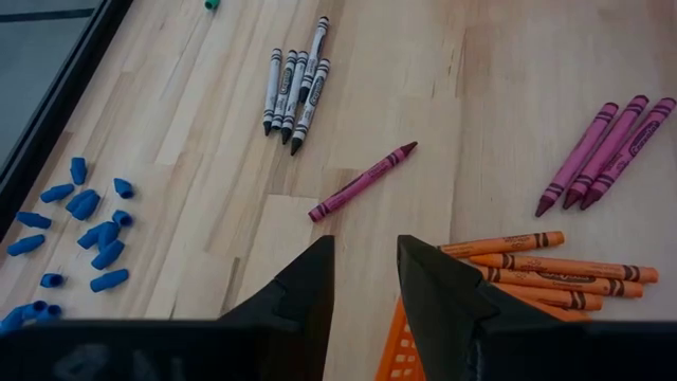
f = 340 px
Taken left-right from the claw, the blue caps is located 227mm left.
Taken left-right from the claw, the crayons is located 50mm left.
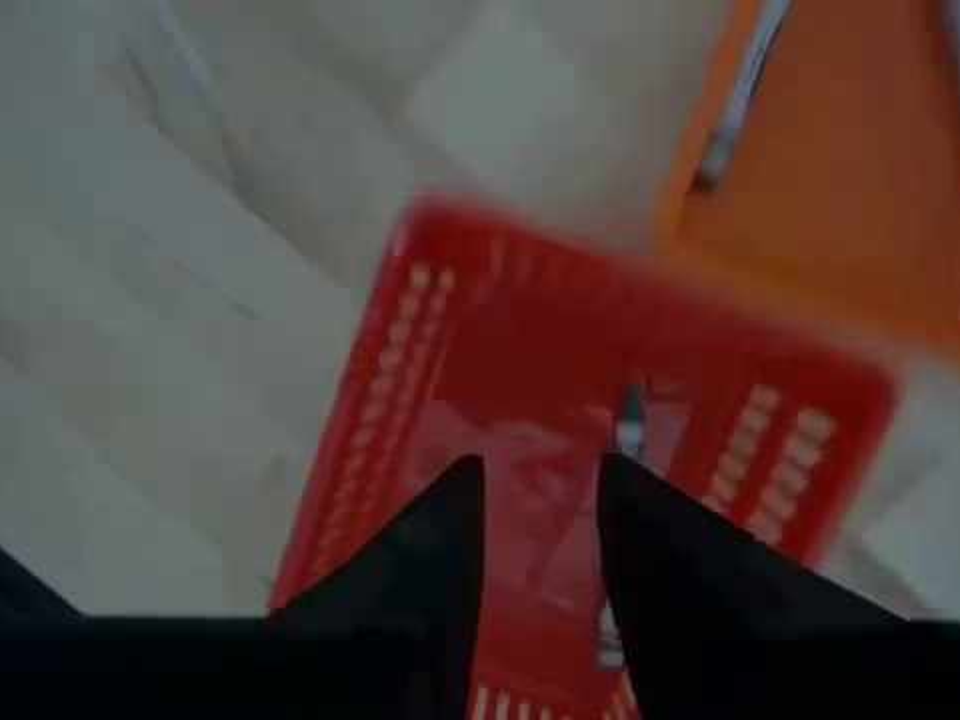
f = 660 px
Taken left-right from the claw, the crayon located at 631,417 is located 31mm right.
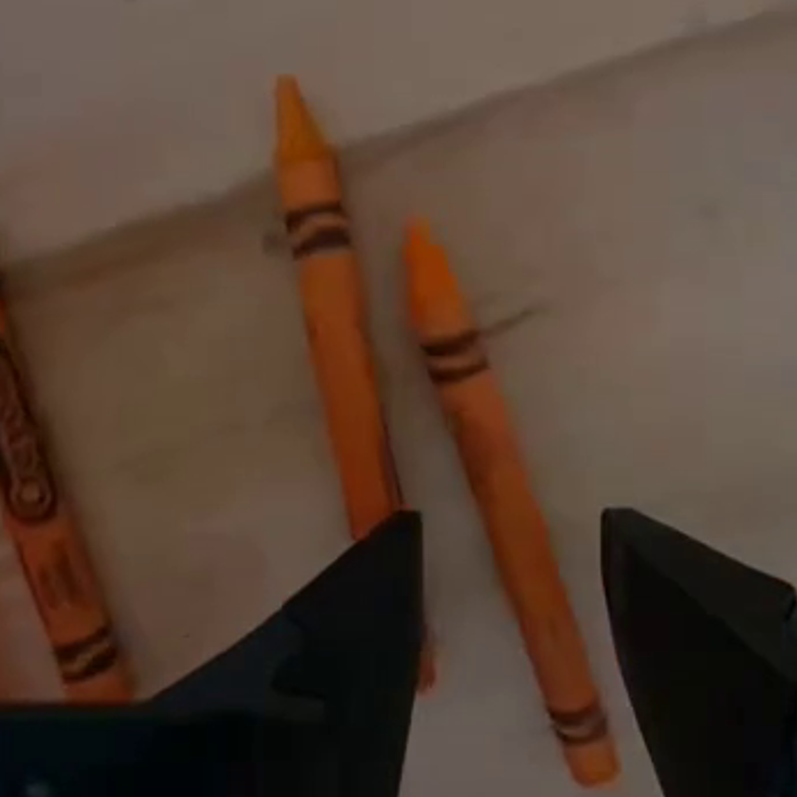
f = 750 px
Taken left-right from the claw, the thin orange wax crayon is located 4mm left.
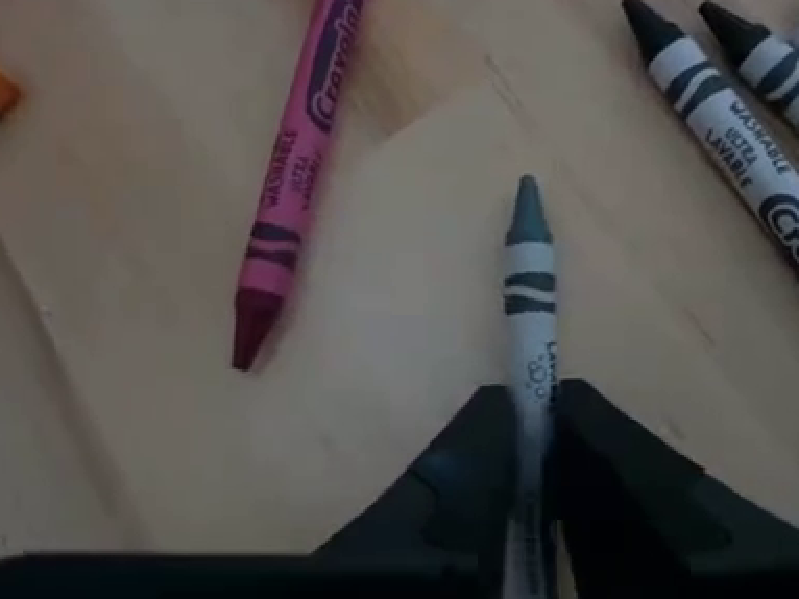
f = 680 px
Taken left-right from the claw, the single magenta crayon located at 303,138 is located 39mm left.
